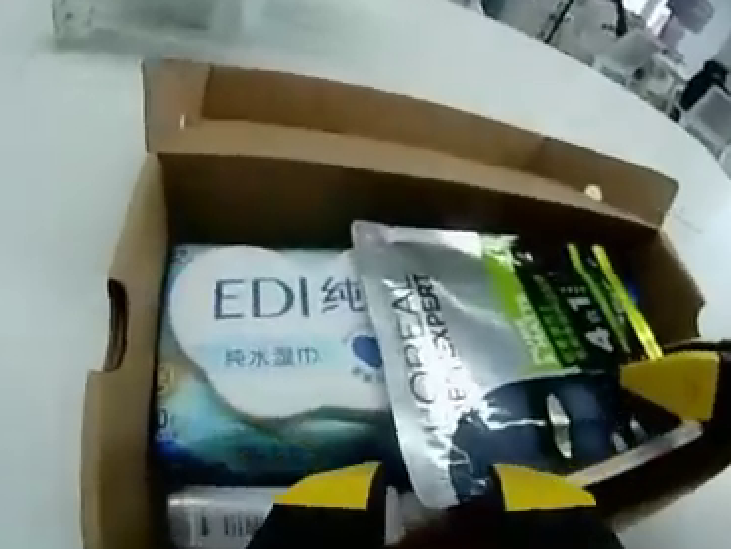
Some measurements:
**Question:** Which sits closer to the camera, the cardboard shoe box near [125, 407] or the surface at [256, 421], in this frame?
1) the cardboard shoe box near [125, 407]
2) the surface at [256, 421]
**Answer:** 1) the cardboard shoe box near [125, 407]

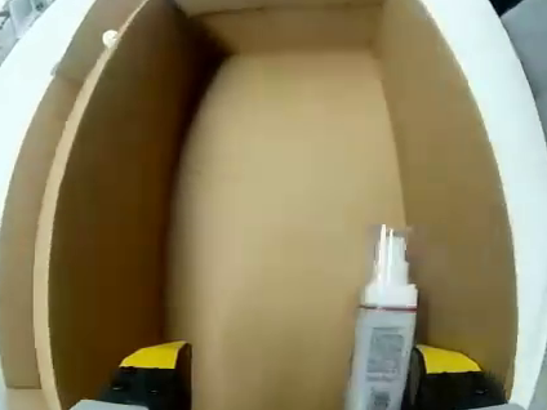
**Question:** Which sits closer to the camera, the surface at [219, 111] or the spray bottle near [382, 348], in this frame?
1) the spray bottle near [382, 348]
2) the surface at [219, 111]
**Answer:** 1) the spray bottle near [382, 348]

